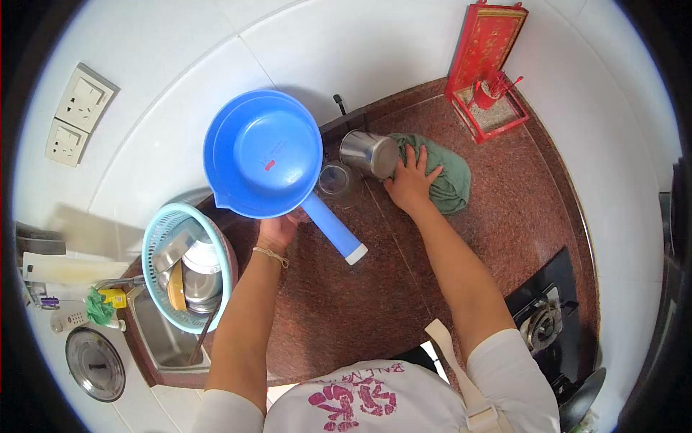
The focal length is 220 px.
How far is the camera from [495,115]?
0.473 m

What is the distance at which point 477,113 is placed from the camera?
1.587 ft

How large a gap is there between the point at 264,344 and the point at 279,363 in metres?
0.267

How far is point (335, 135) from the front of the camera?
483 mm

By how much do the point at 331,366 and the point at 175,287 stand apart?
408 millimetres

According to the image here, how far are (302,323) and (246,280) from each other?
0.226 metres

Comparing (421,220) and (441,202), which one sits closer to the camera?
(421,220)

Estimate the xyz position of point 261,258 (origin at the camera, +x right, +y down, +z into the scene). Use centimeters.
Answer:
(-15.7, 7.6, 36.5)

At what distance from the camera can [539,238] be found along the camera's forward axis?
0.426m

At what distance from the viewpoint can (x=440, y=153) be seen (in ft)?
1.522

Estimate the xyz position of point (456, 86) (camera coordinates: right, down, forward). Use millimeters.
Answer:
(282, -340, 468)

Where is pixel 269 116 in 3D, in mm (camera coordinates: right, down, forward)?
(-135, -163, 326)

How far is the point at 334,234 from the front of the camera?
0.290 meters

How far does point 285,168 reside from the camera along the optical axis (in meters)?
0.358

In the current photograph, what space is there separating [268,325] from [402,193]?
35.0cm

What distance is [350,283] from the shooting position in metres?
0.483

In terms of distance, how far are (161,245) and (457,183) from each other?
73.8 centimetres

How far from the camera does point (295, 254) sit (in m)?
0.506

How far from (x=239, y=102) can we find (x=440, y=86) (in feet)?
1.570

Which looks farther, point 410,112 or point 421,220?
point 410,112

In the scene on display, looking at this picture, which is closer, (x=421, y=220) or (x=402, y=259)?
(x=421, y=220)
